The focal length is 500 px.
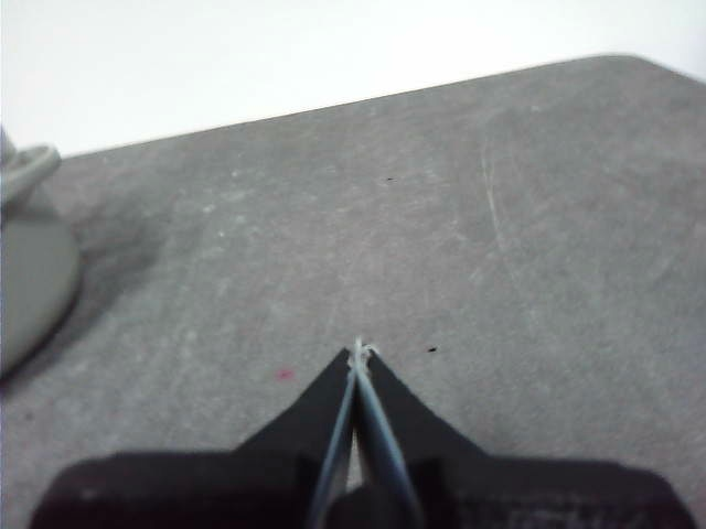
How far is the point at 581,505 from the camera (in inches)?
2.12

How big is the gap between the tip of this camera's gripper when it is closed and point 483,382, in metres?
0.155

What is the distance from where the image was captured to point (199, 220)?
0.490 m

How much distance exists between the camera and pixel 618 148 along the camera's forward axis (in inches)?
18.37

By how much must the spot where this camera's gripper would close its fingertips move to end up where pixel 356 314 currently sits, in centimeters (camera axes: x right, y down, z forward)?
(-0.3, 0.9, 19.9)

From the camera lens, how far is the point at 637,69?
0.639 meters

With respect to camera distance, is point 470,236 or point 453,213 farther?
point 453,213

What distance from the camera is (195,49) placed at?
66.2cm

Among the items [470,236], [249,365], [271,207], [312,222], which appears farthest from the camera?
[271,207]

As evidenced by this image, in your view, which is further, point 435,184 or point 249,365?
point 435,184

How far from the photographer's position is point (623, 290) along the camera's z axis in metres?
0.309

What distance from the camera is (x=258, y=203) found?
0.502 meters

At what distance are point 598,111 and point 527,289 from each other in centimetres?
32.2

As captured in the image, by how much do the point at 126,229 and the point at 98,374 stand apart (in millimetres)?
213

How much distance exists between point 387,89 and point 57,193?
0.452 meters

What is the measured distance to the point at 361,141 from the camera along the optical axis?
0.596 meters

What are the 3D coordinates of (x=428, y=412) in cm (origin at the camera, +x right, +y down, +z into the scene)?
(1.3, 2.9, 9.5)

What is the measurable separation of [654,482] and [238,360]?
0.284 meters

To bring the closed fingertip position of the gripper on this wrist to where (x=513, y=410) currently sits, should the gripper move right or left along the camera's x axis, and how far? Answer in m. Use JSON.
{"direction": "right", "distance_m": 0.076}

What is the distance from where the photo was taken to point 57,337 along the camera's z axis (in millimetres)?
367

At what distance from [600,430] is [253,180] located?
430 millimetres

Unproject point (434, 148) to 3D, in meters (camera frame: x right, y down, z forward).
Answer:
(0.079, -0.125, 0.542)

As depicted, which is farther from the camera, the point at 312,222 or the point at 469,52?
the point at 469,52

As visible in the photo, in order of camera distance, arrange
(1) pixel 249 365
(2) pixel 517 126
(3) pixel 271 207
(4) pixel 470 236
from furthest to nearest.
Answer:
(2) pixel 517 126, (3) pixel 271 207, (4) pixel 470 236, (1) pixel 249 365

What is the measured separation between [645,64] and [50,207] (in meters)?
0.701

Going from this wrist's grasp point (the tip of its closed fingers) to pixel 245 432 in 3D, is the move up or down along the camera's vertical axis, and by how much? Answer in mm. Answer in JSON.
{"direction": "down", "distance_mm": 66}

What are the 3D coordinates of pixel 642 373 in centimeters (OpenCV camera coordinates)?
(14.4, 5.7, 25.7)
